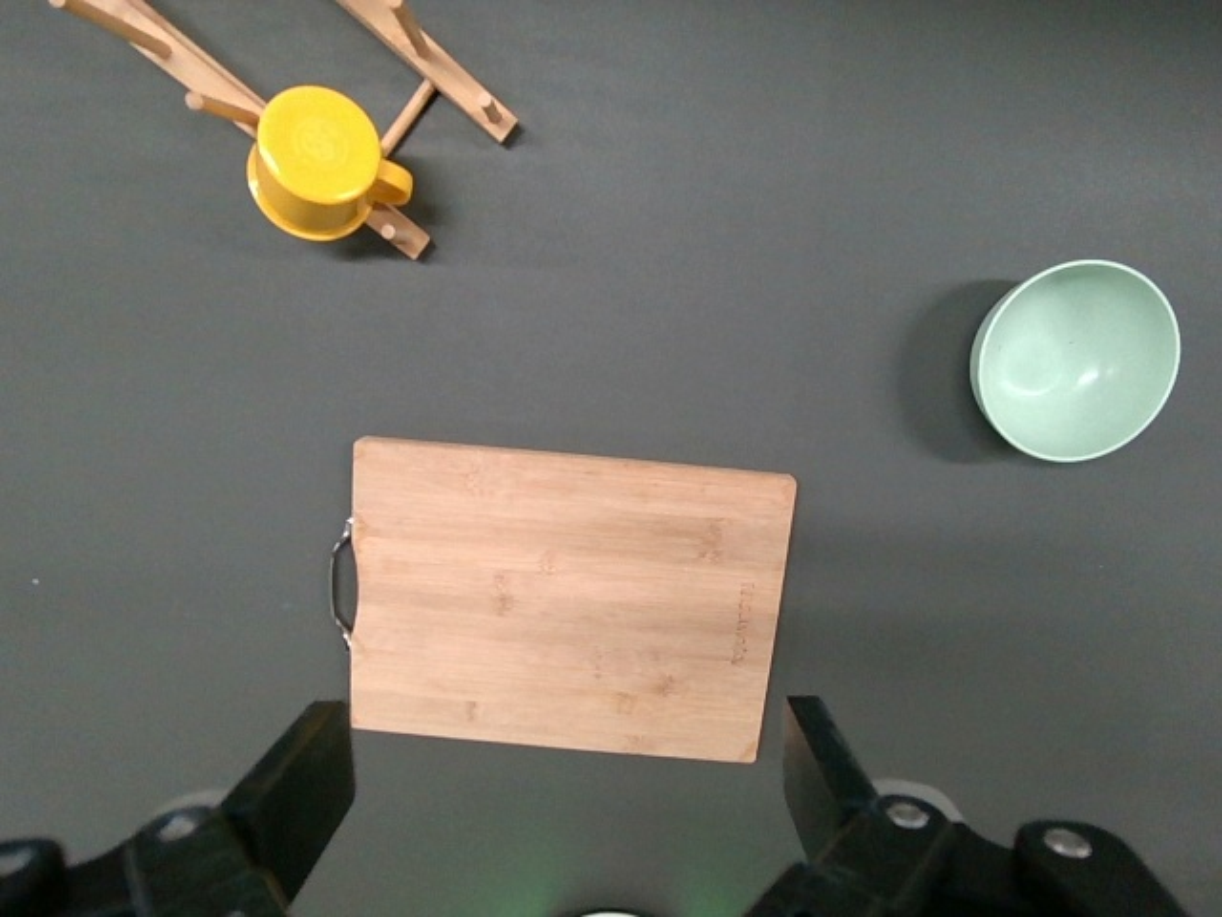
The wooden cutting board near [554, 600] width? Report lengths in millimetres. My estimate is 323 mm.
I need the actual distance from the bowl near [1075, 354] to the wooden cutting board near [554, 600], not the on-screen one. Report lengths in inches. My estimate is 16.6 in.
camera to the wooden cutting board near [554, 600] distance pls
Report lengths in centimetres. Approximately 57.1 cm.
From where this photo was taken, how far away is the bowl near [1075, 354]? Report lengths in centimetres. I'd estimate 52.8 cm.
